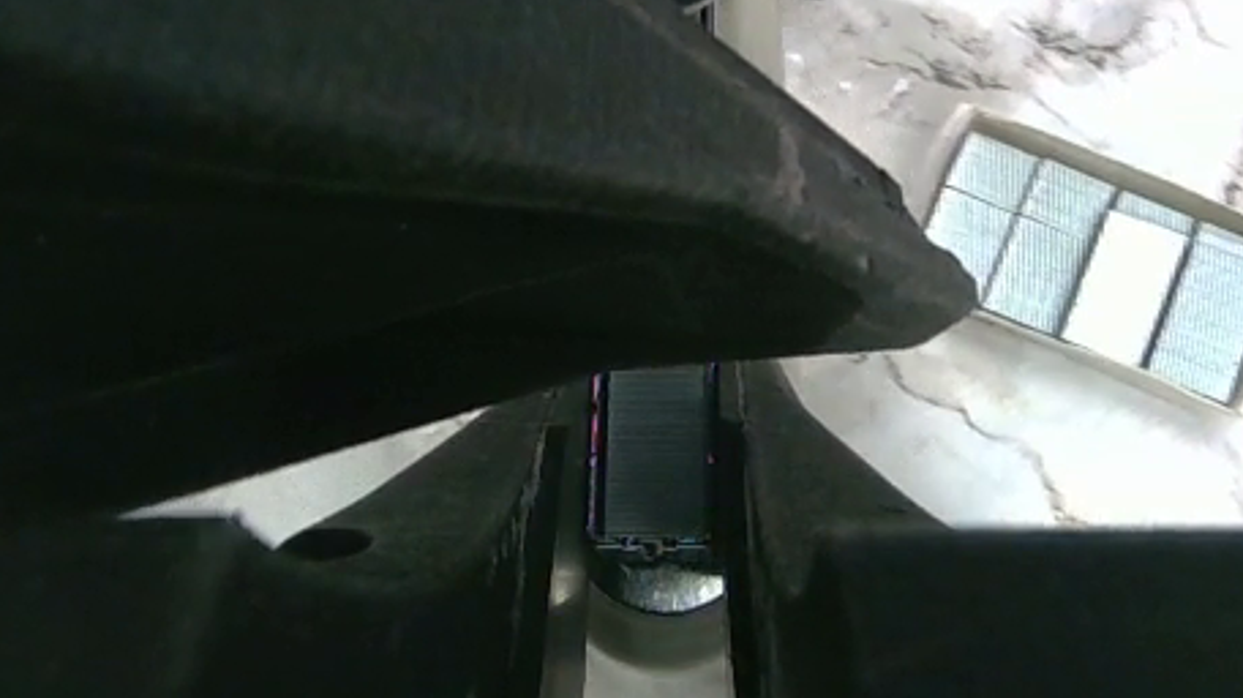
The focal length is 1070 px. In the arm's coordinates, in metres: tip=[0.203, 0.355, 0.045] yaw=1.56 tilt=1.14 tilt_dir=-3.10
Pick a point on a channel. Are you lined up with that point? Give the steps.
Channel: at (655, 462)
Going straight down, the gripper lands at: (658, 349)
Offset right in the picture ≈ 0.004 m
Offset up in the picture ≈ -0.016 m
Picture right, in the arm's axes = (cos(yaw), sin(yaw)) = (cos(1.56), sin(1.56)) = (0.011, 1.000)
Picture up, in the arm's axes = (-sin(yaw), cos(yaw)) = (-1.000, 0.011)
Move = offset right × picture right + offset up × picture up = 0.004 × (0.011, 1.000) + (-0.016) × (-1.000, 0.011) = (0.016, 0.004) m
Target = tip + move = (0.203, 0.355) + (0.016, 0.004) = (0.219, 0.359) m
Distance to move = √(0.016² + 0.004²) = 0.016 m
Lined up (within 0.02 m)? 0.016 < 0.02, so yes
